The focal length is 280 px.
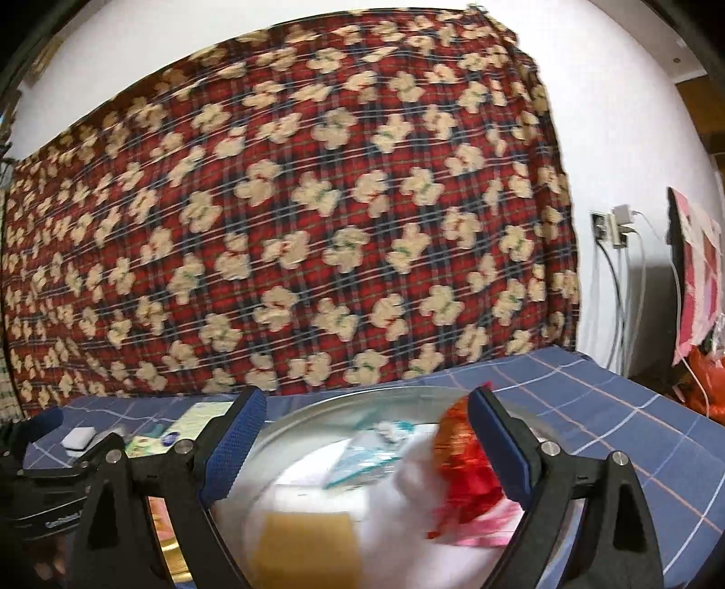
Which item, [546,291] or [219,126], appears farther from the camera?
[546,291]

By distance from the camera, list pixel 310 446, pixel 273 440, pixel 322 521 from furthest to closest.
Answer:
pixel 310 446 > pixel 273 440 > pixel 322 521

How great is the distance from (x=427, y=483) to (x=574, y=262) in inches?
21.12

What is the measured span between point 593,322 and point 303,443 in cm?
71.1

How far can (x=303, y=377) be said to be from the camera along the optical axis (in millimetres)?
478

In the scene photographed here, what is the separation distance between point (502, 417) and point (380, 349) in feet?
1.33

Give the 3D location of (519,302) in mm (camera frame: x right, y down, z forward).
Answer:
(304, -18, 494)

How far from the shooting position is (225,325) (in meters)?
0.43

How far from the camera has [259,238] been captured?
41.2cm

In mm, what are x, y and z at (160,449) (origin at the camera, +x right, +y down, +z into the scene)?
(-220, 147, 209)

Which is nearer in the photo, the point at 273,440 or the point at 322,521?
the point at 322,521

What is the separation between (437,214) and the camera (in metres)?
0.45

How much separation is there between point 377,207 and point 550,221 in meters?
0.36

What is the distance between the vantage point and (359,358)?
1.588ft

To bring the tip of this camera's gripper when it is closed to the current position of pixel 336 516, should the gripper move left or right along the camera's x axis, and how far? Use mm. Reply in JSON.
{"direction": "left", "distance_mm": 21}

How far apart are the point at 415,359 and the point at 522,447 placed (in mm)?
433

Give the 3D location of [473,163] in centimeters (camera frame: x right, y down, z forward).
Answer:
(20.0, -27.6, 43.6)

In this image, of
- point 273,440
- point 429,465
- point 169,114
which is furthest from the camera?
point 169,114

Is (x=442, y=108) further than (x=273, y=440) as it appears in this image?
Yes

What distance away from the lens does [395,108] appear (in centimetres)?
41.0

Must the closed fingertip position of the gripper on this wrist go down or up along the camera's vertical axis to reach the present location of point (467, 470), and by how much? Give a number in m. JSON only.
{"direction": "down", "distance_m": 0.060}

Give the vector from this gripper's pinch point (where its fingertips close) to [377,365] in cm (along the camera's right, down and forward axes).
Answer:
(2.0, 5.9, 36.1)

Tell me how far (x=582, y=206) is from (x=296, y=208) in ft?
2.17

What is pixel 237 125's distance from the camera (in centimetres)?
38.1

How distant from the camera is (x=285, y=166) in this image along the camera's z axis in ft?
1.28

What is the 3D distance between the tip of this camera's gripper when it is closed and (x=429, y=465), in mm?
133

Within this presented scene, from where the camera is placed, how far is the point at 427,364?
1.636 feet
